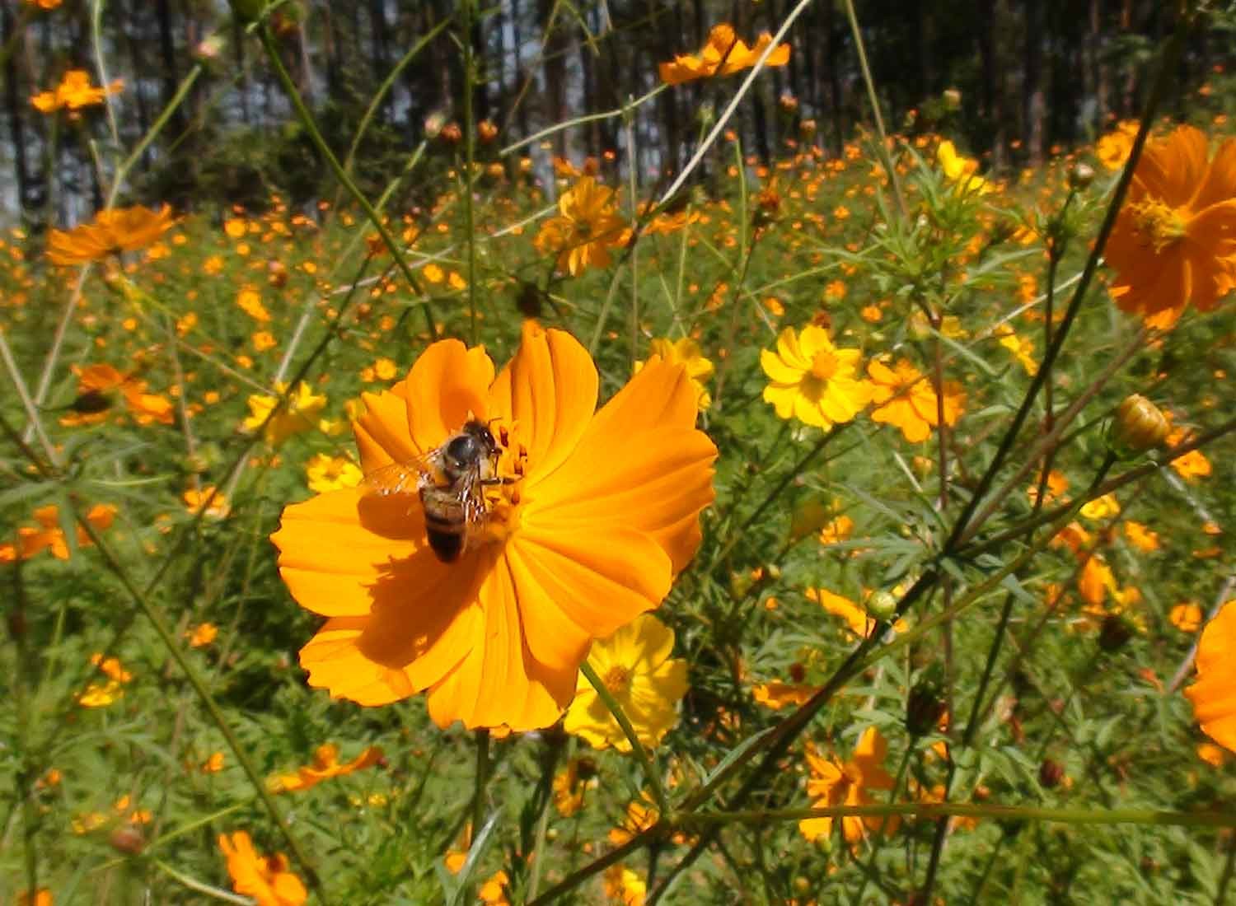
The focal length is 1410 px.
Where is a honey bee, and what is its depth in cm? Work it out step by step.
Location: (447, 488)
Opposite edges: (425, 533), (482, 422)
Apparent size = sqrt((482 - 425)**2 + (533 - 422)**2) = 125 px
Actual size ~ 1.4 cm
Distance = focal length * actual size / apparent size = 1410 * 1.4 / 125 = 15.8 cm
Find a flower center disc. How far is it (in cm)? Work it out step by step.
Location: (507, 485)
Opposite edges: (498, 540), (512, 422)
Apparent size = sqrt((512 - 498)**2 + (540 - 422)**2) = 119 px
Actual size ~ 1.3 cm
Distance = focal length * actual size / apparent size = 1410 * 1.3 / 119 = 15.4 cm
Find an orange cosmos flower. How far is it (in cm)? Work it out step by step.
Location: (524, 548)
Opposite edges: (309, 681), (691, 385)
Apparent size = sqrt((691 - 309)**2 + (681 - 385)**2) = 483 px
Actual size ~ 5.2 cm
Distance = focal length * actual size / apparent size = 1410 * 5.2 / 483 = 15.2 cm
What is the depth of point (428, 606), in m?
0.157
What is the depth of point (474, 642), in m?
0.151
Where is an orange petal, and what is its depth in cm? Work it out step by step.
Location: (632, 488)
Opposite edges: (526, 502), (711, 475)
Apparent size = sqrt((711 - 526)**2 + (502 - 475)**2) = 187 px
Actual size ~ 1.9 cm
Distance = focal length * actual size / apparent size = 1410 * 1.9 / 187 = 14.3 cm
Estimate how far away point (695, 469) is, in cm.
13.9
